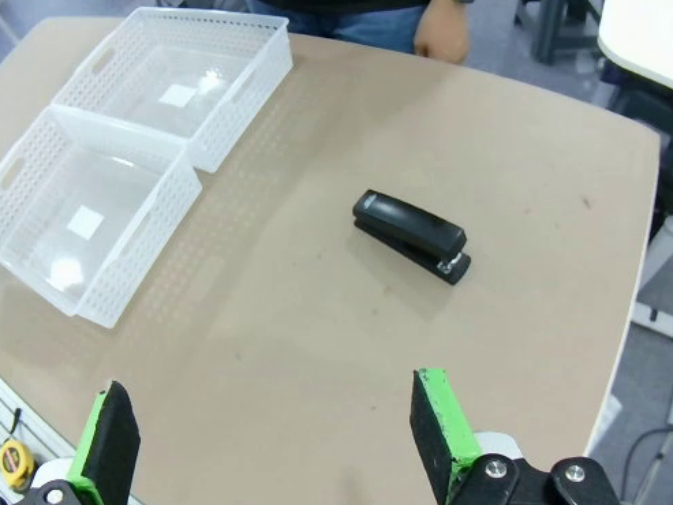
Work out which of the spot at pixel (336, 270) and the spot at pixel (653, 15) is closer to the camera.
Looks like the spot at pixel (336, 270).
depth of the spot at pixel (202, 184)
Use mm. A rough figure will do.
That's 560mm.
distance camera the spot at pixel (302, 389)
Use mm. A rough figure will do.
It's about 431mm away.
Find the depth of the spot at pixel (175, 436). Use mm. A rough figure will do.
429mm or so.
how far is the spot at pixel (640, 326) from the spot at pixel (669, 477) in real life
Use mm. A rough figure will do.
I'd say 443mm.
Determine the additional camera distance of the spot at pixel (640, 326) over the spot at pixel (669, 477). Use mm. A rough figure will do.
I'd say 208mm.
